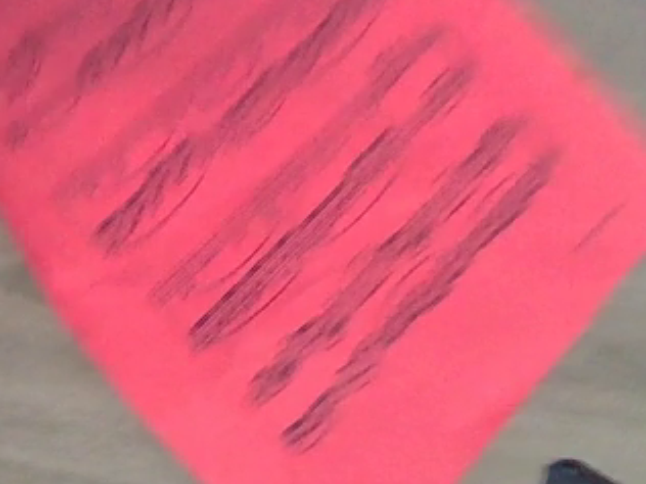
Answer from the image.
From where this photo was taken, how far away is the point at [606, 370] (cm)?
31.2
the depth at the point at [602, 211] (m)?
0.322
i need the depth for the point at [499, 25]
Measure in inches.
12.7
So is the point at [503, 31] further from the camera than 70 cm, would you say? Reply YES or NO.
NO
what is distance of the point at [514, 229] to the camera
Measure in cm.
30.9
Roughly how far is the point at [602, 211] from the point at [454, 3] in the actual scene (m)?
0.098
